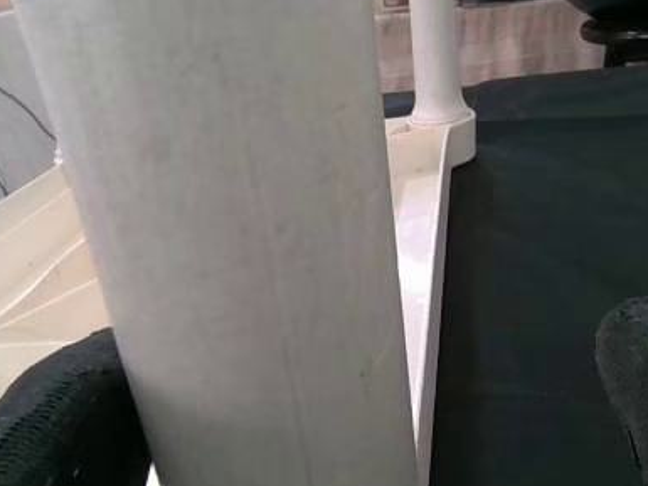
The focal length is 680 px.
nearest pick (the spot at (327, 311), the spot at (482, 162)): The spot at (327, 311)
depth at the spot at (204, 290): 7.1cm
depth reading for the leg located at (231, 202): 6.8cm
